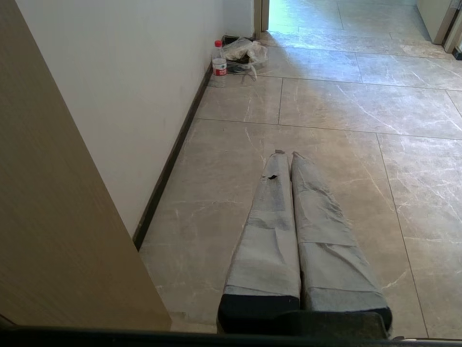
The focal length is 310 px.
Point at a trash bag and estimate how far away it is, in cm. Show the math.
Location: (245, 51)
Endpoints: (238, 72), (249, 40)
Apparent size = sqrt((249 - 238)**2 + (72 - 40)**2) = 34 px
Physical size ~ 16.6 cm
Depth = focal length * physical size / apparent size = 310 * 16.6 / 34 = 151.4 cm
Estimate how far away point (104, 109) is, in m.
0.682
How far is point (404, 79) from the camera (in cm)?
161.5
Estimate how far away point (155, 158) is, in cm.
98.5
